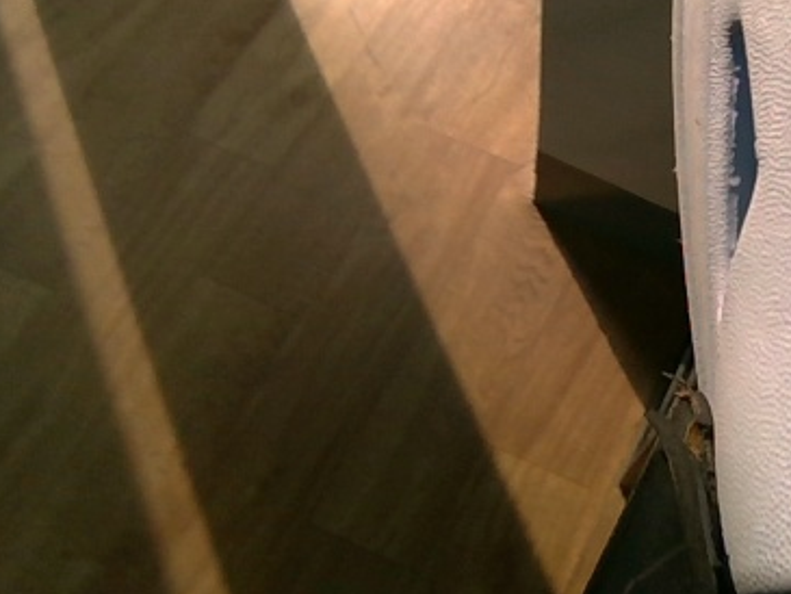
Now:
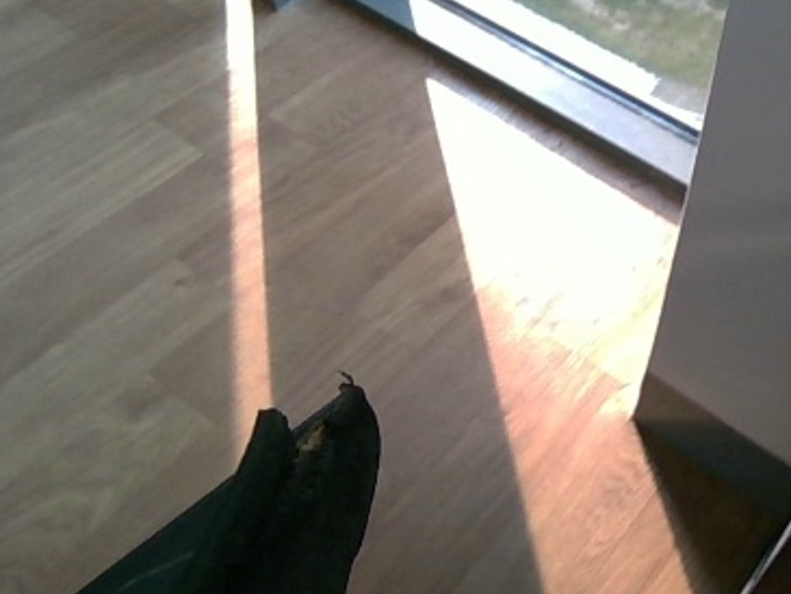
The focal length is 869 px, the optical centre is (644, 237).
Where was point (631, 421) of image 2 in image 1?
[533, 205]
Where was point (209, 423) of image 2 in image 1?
[46, 291]
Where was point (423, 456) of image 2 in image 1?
[307, 282]
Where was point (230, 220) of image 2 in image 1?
[5, 48]
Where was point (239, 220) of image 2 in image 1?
[17, 46]
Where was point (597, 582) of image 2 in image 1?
[523, 379]
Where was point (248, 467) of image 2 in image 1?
on the gripper
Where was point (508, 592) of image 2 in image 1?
[430, 408]
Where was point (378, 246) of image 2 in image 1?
[200, 51]
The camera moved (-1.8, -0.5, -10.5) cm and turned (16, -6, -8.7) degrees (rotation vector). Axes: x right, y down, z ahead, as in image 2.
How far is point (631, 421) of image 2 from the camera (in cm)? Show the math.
Match in image 1: (533, 205)
Lens distortion: small
With the camera's turn undone = (533, 205) rotated by (-16, 6, 8.7) degrees = (611, 440)
Parallax in x = 611 - 631 = -20 px
Pixels from centre = 611 - 644 = -33 px
Depth = (focal length * move right - pixels from centre * move ahead) / parallax = (869 * (-1.8) - (-33) * (-10.5)) / (-20) = (-1564.2 - 346.5) / (-20) = -1910.7 / (-20) = 95.5 cm
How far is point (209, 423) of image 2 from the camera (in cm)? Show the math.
Match in image 1: (46, 291)
Lens distortion: small
With the camera's turn undone = (46, 291) rotated by (-16, 6, 8.7) degrees = (131, 448)
Parallax in x = 131 - 209 = -78 px
Pixels from centre = 131 - 644 = -513 px
Depth = (focal length * move right - pixels from centre * move ahead) / parallax = (869 * (-1.8) - (-513) * (-10.5)) / (-78) = (-1564.2 - 5386.5) / (-78) = -6950.7 / (-78) = 89.1 cm
